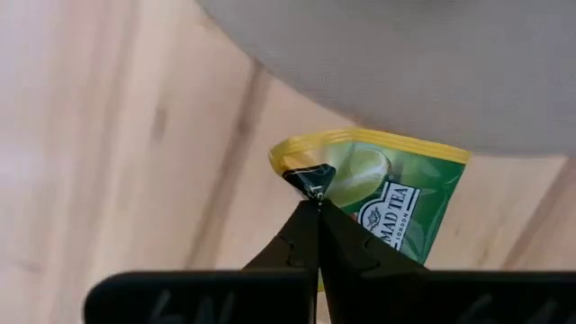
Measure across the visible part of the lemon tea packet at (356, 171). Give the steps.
True size: about 6.5 cm
Endpoints: (284, 141), (445, 208)
Apparent size = sqrt((445 - 284)^2 + (208 - 141)^2) = 174 px
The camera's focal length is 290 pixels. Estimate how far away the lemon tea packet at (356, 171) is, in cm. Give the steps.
Distance = focal length * true size / apparent size = 290 * 6.5 / 174 = 10.8 cm
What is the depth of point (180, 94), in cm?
13.9
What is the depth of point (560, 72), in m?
0.119
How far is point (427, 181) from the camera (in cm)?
10.5
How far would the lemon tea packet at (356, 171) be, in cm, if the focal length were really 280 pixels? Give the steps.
Distance = focal length * true size / apparent size = 280 * 6.5 / 174 = 10.5 cm
